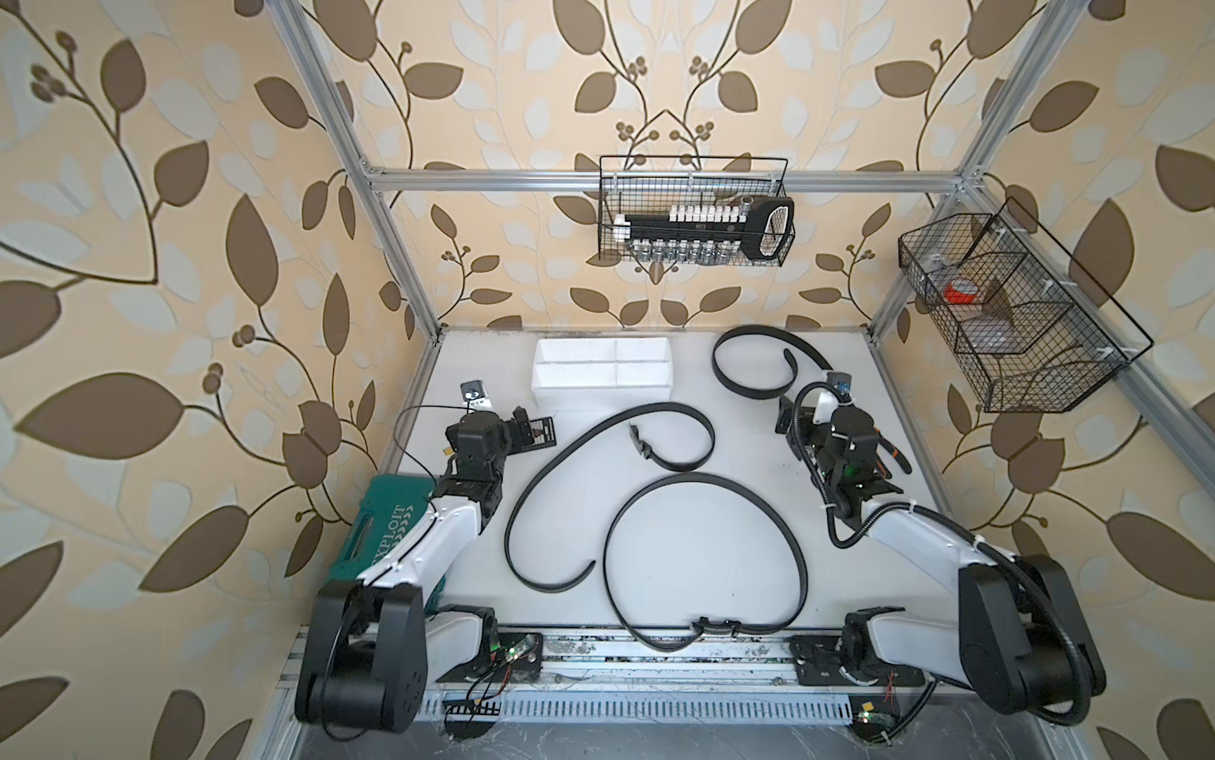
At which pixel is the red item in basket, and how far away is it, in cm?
(965, 298), 83.3 cm
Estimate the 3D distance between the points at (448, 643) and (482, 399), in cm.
35.1
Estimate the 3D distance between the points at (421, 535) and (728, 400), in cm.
74.2
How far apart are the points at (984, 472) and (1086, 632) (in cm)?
55.4
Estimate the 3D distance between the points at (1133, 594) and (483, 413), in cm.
93.2
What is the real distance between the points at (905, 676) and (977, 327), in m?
0.587
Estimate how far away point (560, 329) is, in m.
1.249
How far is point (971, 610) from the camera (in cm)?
44.9
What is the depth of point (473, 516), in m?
0.603
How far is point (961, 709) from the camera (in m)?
0.712
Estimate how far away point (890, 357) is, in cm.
123.6
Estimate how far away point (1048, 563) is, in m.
0.445
